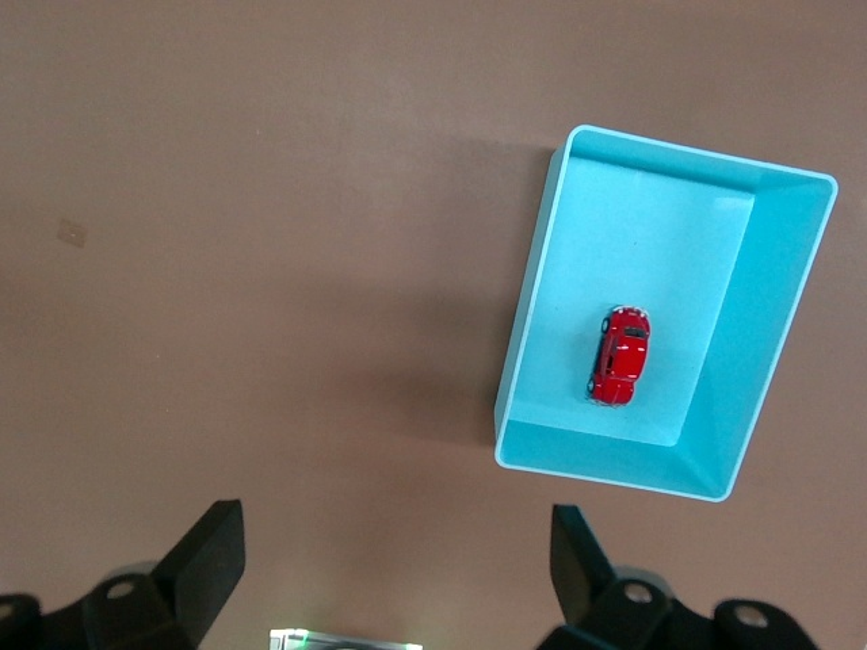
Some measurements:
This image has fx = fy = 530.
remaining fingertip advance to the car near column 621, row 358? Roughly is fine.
39 centimetres
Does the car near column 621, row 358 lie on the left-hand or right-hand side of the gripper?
Right
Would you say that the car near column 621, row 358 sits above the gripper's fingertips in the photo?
Yes
